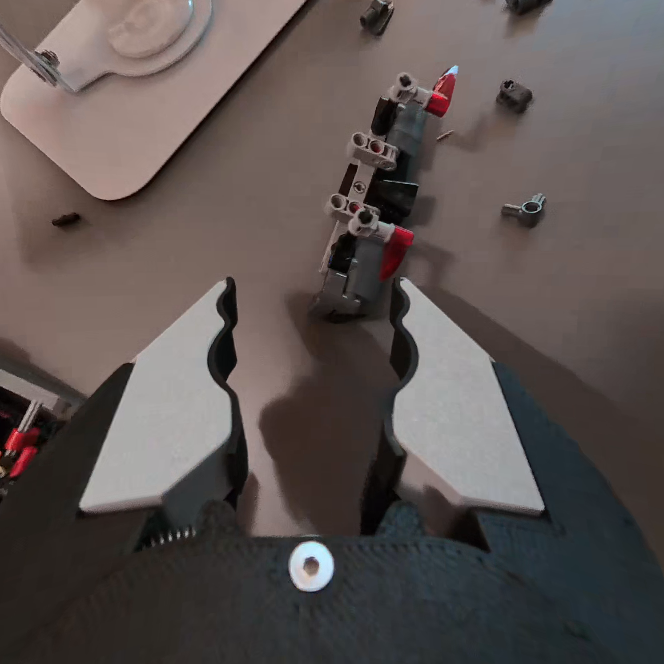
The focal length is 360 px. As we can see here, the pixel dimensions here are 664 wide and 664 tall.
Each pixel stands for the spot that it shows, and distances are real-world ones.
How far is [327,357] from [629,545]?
0.398 ft

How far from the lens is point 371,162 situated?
15.8cm

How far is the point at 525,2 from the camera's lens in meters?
0.181

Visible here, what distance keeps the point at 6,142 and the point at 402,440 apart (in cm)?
33.5

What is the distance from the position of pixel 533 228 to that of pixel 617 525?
0.137 m

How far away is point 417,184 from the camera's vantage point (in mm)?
178

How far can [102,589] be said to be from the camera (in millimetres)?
47

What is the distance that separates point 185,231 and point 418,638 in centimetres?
20.1

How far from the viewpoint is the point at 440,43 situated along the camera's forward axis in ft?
0.630

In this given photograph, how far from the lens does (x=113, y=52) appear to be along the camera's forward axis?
224 mm

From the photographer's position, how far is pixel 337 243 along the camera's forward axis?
0.499 ft

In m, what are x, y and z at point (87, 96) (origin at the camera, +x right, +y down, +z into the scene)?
(-0.166, -0.160, 0.226)

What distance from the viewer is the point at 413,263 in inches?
6.72

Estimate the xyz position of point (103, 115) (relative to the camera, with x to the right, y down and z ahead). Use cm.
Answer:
(-15.0, -14.3, 22.0)

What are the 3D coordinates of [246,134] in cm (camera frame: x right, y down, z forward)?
(-5.1, -11.7, 20.2)

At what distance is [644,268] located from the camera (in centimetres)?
15.4

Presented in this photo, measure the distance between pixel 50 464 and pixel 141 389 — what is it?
0.022m
